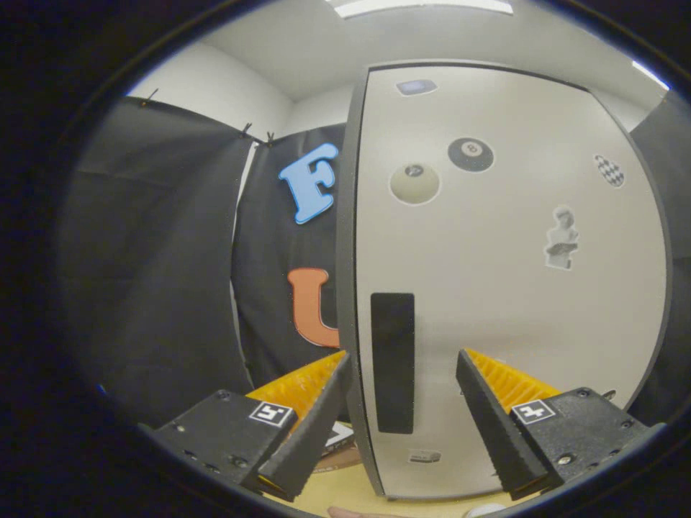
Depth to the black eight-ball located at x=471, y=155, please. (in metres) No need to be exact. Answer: 0.17 m.
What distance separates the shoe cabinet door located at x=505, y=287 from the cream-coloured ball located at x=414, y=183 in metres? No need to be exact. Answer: 0.12 m.
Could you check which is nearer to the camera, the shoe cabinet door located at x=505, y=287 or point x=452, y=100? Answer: The shoe cabinet door located at x=505, y=287.
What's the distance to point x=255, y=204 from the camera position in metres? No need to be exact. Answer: 0.91 m.
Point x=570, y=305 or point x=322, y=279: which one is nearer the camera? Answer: Point x=570, y=305.
